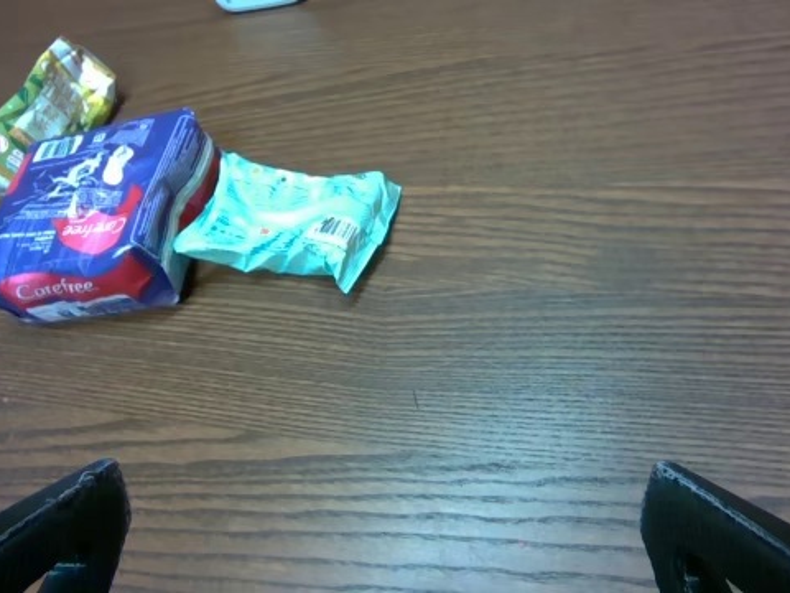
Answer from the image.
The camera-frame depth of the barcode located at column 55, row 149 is 13.7 inches.
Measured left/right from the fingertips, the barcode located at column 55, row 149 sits 8.5 inches to the left.
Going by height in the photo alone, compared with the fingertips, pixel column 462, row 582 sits lower.
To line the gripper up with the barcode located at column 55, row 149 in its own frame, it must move 0.5 inches up.
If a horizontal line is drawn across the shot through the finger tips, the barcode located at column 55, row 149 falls above it.
